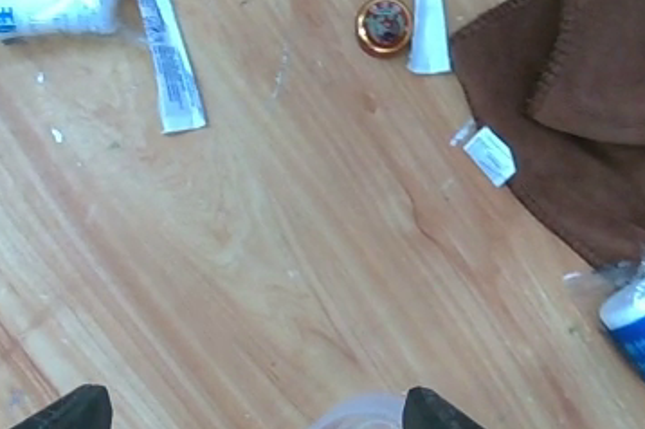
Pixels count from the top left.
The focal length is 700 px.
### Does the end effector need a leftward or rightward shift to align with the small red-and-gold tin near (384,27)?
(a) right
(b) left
(a)

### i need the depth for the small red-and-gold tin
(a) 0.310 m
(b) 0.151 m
(a)

